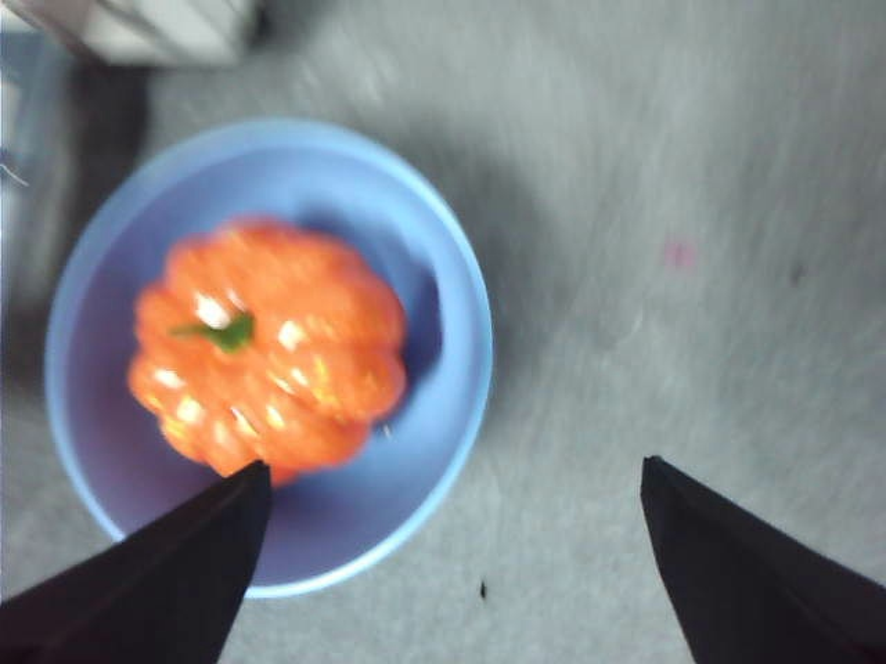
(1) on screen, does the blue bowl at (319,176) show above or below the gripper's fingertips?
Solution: above
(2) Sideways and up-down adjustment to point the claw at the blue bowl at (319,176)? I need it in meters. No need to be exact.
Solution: left: 0.05 meters / up: 0.04 meters
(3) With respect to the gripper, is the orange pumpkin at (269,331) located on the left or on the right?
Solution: left
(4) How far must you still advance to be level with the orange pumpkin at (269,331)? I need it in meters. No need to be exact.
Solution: 0.06 meters
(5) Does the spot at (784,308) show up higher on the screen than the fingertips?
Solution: yes
